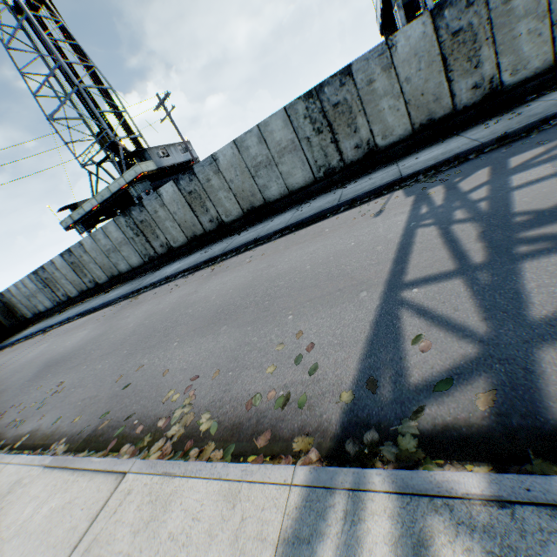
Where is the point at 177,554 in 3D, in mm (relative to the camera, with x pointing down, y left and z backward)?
(1836, 674, -1851)

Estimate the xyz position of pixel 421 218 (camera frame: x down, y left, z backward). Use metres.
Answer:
(-1.11, -2.64, -5.13)

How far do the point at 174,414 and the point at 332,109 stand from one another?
10.5m

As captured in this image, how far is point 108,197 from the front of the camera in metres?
25.5

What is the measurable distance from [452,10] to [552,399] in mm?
10743

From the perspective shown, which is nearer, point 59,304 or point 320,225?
point 320,225

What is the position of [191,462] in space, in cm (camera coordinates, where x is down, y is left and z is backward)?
(163, 78, -247)

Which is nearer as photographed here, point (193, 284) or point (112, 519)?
point (112, 519)

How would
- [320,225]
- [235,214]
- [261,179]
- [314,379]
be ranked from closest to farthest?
1. [314,379]
2. [320,225]
3. [261,179]
4. [235,214]

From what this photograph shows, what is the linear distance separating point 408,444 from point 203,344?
373cm

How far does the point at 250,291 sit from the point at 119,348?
3.83 m

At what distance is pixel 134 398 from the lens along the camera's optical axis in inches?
174

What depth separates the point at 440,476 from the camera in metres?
1.54

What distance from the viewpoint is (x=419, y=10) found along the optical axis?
757 inches

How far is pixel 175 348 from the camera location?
5.36m

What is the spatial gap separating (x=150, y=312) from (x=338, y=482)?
8.16m

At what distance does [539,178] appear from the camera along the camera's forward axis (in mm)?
4305

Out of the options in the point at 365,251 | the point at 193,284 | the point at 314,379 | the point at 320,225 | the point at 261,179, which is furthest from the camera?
the point at 261,179

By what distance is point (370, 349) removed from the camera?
2.90 m

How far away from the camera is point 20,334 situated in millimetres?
21359

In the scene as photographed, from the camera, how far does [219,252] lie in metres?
10.8

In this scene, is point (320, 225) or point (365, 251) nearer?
point (365, 251)

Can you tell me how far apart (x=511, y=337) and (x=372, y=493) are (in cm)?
168
